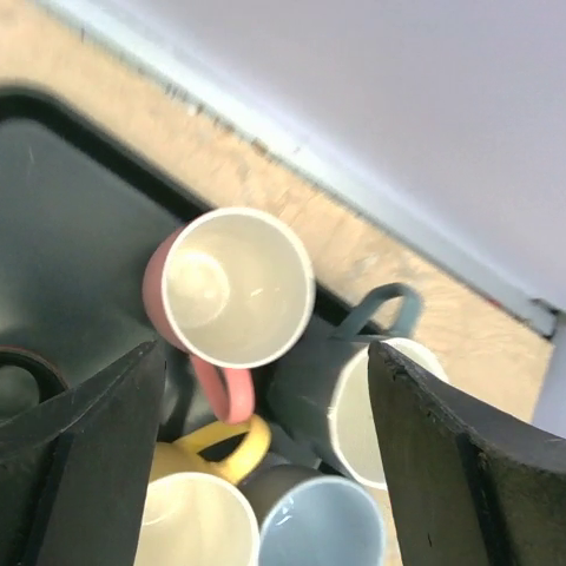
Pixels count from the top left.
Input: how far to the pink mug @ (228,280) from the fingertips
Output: 210 mm, roughly.
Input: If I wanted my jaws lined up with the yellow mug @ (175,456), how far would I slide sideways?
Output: Something like 51 mm left.
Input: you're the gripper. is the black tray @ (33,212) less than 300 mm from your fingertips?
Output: yes
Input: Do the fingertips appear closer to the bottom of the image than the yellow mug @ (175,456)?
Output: No.
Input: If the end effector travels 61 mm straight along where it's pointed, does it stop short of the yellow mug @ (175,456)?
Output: no
